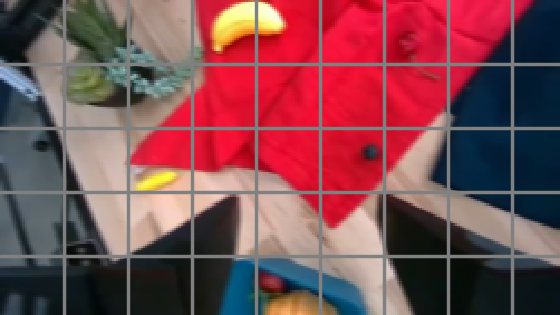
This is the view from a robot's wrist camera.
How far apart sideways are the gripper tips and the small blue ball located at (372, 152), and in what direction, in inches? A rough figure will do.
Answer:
3 to the right
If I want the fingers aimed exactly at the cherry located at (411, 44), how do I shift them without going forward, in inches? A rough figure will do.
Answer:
4 to the right, 2 up
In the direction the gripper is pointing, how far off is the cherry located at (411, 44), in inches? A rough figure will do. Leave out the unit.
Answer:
8
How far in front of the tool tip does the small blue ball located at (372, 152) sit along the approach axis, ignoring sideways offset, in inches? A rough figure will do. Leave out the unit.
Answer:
6
